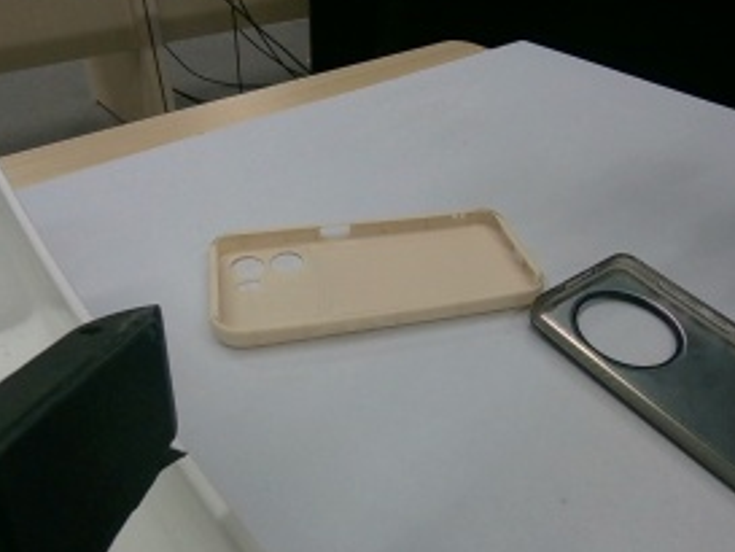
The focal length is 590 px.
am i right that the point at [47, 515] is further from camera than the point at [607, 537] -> No
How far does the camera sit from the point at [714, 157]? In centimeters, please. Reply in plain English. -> The point at [714, 157] is at a depth of 43.2 cm.
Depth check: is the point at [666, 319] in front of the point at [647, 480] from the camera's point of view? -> No
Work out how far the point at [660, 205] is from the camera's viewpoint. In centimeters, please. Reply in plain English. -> From the viewpoint of this photo, the point at [660, 205] is 37.8 cm away.
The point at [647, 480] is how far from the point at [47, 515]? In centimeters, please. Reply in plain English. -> The actual distance between the point at [47, 515] and the point at [647, 480] is close to 22.0 cm.
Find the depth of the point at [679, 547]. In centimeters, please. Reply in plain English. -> The z-distance from the camera to the point at [679, 547] is 19.8 cm.
